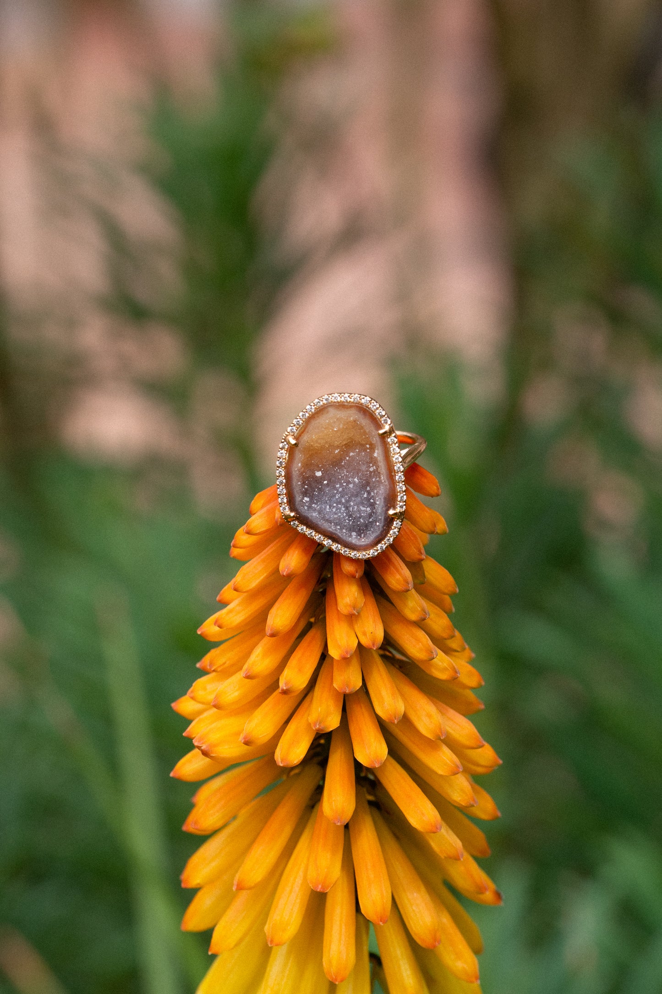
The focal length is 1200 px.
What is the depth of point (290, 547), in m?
0.166
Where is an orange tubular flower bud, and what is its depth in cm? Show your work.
Pixel: (340, 922)
Edges: (336, 982), (344, 829)
Apparent size = √((344 - 336)² + (982 - 829)²) = 153 px
Physical size ≈ 2.0 cm
Depth = focal length · physical size / apparent size = 1200 · 2.0 / 153 = 15.7 cm
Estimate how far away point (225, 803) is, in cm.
17.0
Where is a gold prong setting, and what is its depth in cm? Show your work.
Pixel: (394, 457)
Edges: (328, 394), (360, 557)
Apparent size = √((360 - 328)² + (557 - 394)²) = 166 px
Physical size ≈ 2.4 cm
Depth = focal length · physical size / apparent size = 1200 · 2.4 / 166 = 17.3 cm
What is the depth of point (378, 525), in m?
0.165
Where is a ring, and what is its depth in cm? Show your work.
Pixel: (346, 473)
Edges: (338, 394), (352, 557)
Apparent size = √((352 - 338)² + (557 - 394)²) = 164 px
Physical size ≈ 2.3 cm
Depth = focal length · physical size / apparent size = 1200 · 2.3 / 164 = 16.8 cm
